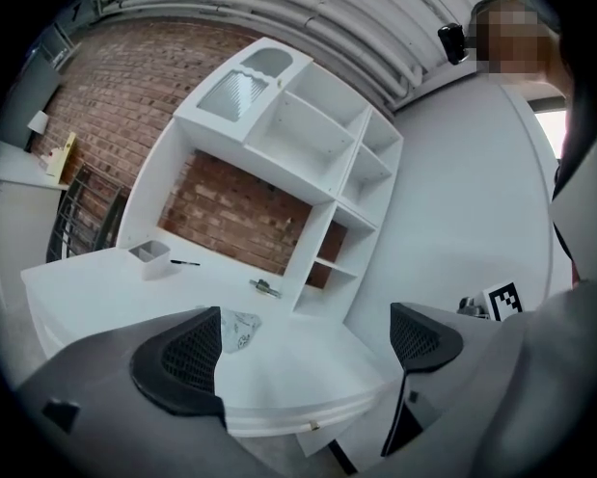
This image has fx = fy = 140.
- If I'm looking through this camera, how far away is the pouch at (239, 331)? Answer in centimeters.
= 29.2
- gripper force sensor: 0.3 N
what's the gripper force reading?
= 0.3 N
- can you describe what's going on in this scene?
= a gripper is pointed at a white desk with a hutch of open shelves and a cabinet door with a glass-like panel. a few small items sit on the desktop, including a pen, a small white container and a pale, crinkly item. there's brick behind the desk, and someone is partly visible in the top right corner.
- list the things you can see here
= a white desk with shelves, a small white divided container, a dark pen, a small metallic-looking item, a pale crinkly packet-like item, a black and white marker, a brick wall, pipes and part of a person.
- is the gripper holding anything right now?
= no, it looks empty
